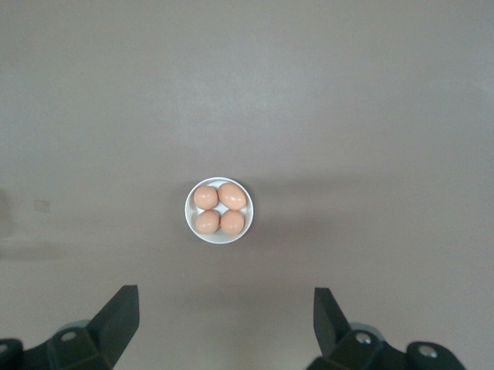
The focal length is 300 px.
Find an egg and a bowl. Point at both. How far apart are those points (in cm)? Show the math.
Egg: pixel (232, 196), depth ≈ 52.0 cm
Bowl: pixel (220, 237), depth ≈ 54.2 cm
Difference in the image plane ≈ 7.9 cm
Depth difference = 54.2 - 52.0 = 2.2 cm
Total distance = √(difference in the image plane² + depth difference²) = √(7.9² + 2.2²) = 8.2 cm
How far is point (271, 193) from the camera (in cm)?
56.5
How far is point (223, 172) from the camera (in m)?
0.559
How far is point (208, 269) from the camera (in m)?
0.592
